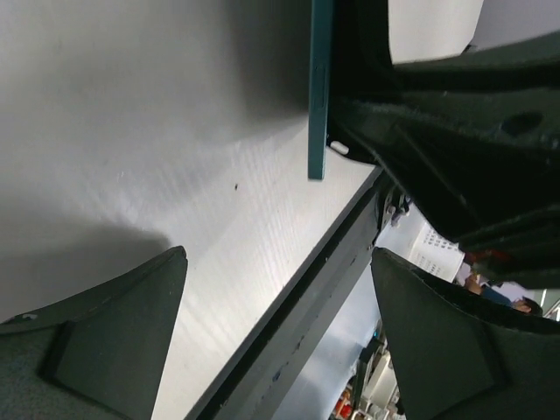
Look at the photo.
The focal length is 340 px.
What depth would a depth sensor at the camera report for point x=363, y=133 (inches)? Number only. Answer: 5.7
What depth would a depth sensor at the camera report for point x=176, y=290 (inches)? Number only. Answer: 5.4
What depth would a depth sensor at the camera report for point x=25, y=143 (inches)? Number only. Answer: 3.5
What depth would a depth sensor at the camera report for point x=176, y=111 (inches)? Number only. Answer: 4.9
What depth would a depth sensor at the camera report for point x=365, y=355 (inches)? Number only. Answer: 30.2
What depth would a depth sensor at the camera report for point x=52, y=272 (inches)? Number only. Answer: 4.2
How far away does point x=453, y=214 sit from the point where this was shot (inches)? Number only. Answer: 5.3
